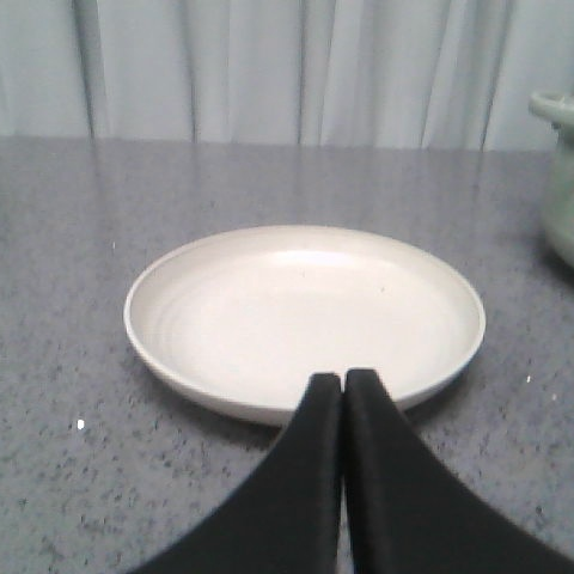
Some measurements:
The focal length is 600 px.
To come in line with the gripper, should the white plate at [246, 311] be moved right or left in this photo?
right
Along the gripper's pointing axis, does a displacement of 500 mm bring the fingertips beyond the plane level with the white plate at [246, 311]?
yes
